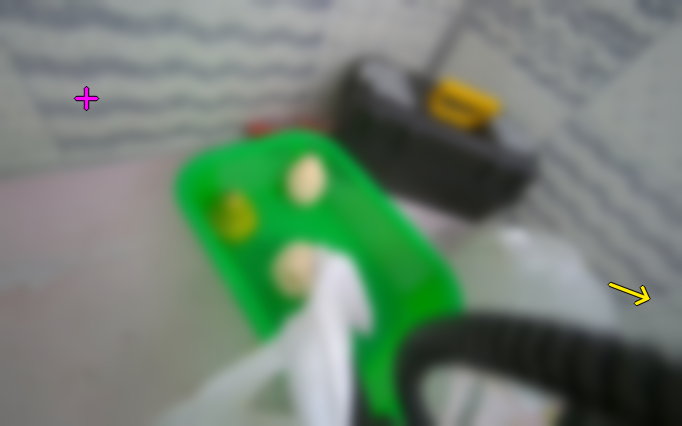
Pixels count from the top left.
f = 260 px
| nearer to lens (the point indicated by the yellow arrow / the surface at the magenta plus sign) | surface at the magenta plus sign |
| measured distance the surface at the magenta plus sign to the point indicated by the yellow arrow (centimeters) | 103.9 |
